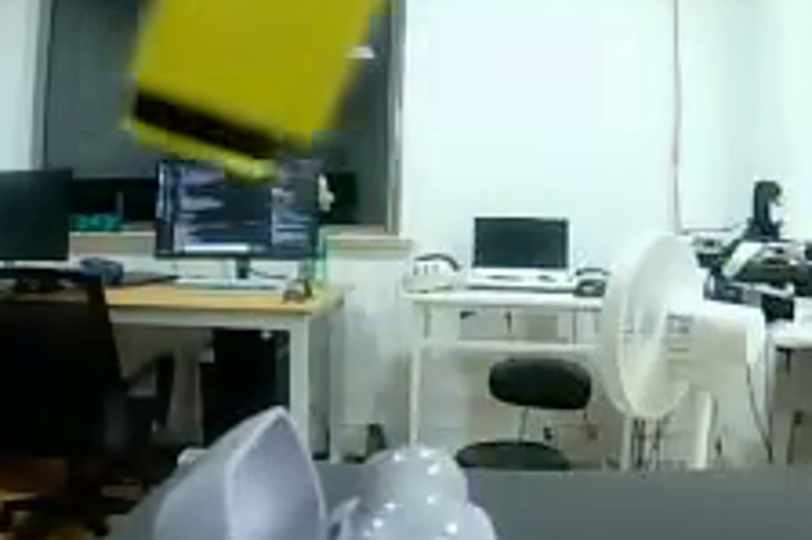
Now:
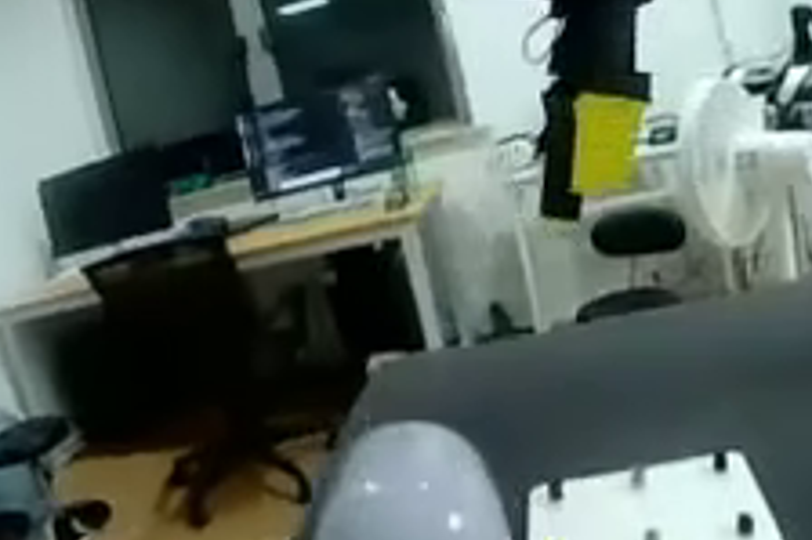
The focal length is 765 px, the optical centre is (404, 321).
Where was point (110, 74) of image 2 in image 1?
[53, 87]
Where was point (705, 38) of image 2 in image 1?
[657, 195]
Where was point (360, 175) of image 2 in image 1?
[268, 258]
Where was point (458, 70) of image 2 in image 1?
[397, 178]
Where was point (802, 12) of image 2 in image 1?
[767, 188]
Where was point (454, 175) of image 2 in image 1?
[365, 283]
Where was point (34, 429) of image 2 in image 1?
out of view
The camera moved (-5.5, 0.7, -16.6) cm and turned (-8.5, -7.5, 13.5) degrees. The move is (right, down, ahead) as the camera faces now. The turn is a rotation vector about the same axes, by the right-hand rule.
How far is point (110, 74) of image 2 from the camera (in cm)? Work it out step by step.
Same point in image 1: (53, 87)
Lens distortion: too large to triangulate
Estimated depth ≈ 331.7 cm
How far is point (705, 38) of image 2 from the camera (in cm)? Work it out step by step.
Same point in image 1: (657, 195)
Lens distortion: too large to triangulate
Estimated depth ≈ 268.9 cm
